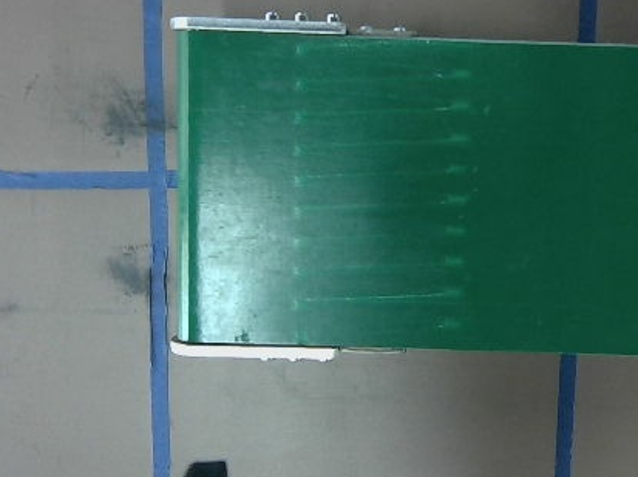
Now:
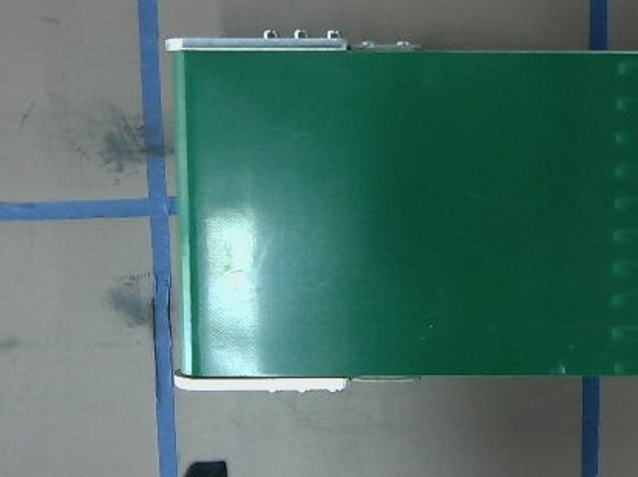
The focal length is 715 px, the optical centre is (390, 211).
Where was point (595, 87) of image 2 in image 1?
[582, 78]
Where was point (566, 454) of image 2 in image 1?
[542, 428]
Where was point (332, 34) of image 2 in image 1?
[332, 18]
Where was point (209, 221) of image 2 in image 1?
[209, 197]
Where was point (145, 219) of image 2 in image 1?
[145, 192]
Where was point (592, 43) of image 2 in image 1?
[581, 35]
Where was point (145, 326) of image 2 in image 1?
[142, 295]
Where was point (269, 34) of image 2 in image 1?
[271, 16]
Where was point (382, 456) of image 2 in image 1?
[367, 425]
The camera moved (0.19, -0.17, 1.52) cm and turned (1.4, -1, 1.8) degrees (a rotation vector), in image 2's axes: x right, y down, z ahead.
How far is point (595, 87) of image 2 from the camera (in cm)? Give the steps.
Match in image 1: (582, 78)
Lens distortion: small
Corrected for the turn = (582, 78) rotated by (-1.4, 1, -1.8) degrees = (591, 89)
Disparity in x = 591 − 595 = -4 px, too small to triangulate
Depth ≈ 32.2 cm
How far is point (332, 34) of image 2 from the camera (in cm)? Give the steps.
Match in image 1: (332, 18)
Lens distortion: small
Corrected for the turn = (332, 18) rotated by (-1.4, 1, -1.8) degrees = (339, 39)
Disparity in x = 339 − 332 = 7 px, too small to triangulate
Depth ≈ 32.6 cm
